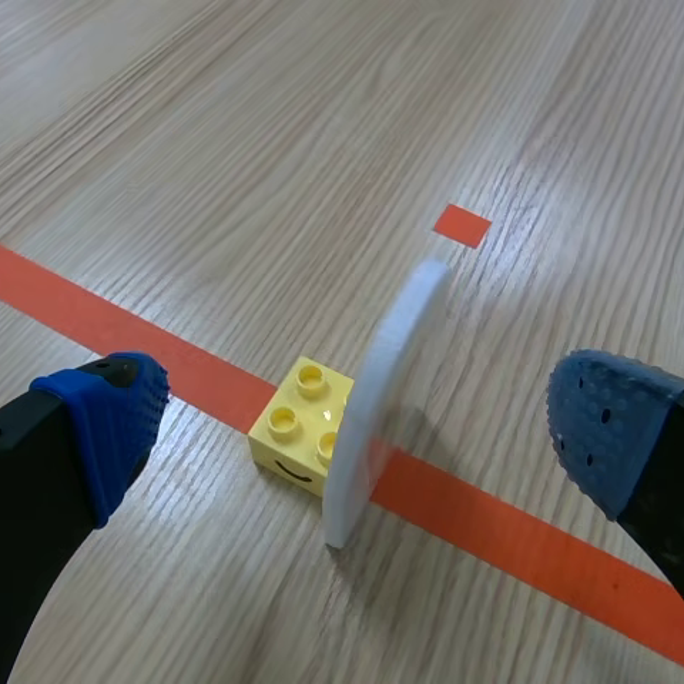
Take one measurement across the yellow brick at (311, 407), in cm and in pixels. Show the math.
Real span ≈ 3.5 cm
Edge pixels: (278, 476), (330, 370)
Span in the image = √((330 − 278)² + (476 − 370)²) = 118 px
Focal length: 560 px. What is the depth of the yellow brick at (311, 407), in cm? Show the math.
Depth = focal length × real span ÷ span in the image = 560 × 3.5 ÷ 118 = 16.6 cm
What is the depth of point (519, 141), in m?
0.263
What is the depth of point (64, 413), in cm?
9.0
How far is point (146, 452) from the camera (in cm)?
11.2
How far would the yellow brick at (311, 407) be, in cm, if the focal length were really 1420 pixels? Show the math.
Depth = focal length × real span ÷ span in the image = 1420 × 3.5 ÷ 118 = 42.1 cm
